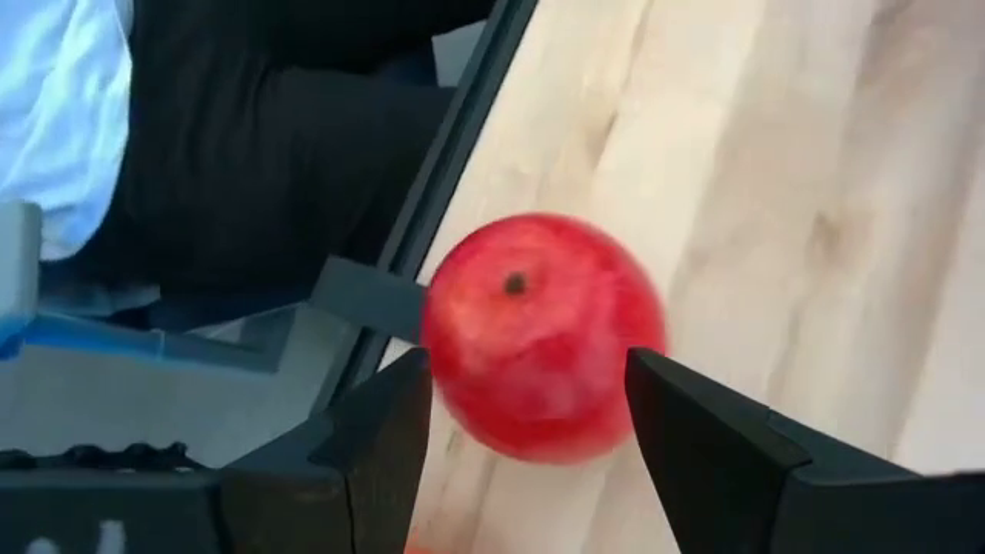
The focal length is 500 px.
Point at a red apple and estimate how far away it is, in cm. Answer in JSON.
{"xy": [537, 339], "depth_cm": 13.3}
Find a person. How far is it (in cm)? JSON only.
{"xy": [63, 106], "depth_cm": 39.9}
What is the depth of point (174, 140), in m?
0.42
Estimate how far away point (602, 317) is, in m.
0.14
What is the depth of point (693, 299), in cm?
20.3
